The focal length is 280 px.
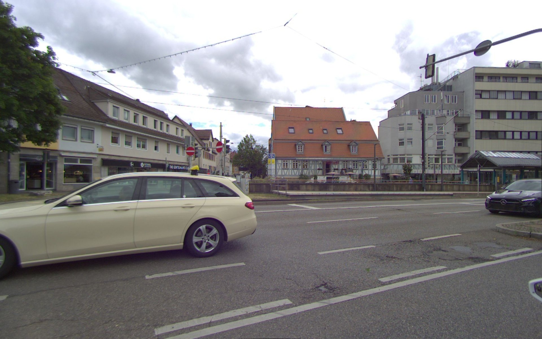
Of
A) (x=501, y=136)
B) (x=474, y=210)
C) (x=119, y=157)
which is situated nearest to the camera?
(x=474, y=210)

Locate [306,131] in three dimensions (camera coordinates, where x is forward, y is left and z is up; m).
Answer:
(49.03, -5.82, 6.78)

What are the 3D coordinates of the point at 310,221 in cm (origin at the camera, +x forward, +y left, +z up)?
(866, -118, -149)

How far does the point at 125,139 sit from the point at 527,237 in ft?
121

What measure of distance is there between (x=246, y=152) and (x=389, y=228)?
51785 millimetres

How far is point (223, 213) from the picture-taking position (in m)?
5.07

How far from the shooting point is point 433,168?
5373 centimetres

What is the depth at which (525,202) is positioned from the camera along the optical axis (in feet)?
34.5

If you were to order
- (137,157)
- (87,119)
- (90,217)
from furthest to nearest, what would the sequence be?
(137,157) > (87,119) > (90,217)

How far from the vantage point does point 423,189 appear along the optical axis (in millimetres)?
25830

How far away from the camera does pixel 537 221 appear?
793 centimetres

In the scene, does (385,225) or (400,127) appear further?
(400,127)

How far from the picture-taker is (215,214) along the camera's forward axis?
501 centimetres

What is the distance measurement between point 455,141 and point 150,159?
58.6 metres

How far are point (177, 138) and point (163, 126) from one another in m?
2.74

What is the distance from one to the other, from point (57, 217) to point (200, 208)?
6.59 feet

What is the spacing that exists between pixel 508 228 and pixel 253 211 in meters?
6.73

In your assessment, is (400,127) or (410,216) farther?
(400,127)

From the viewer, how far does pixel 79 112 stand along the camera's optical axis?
2645 cm

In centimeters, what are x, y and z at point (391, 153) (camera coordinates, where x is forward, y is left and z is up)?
(5644, -2395, 346)

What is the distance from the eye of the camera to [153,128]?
127ft

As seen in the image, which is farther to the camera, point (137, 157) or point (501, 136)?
point (501, 136)

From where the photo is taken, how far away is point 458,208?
12322mm
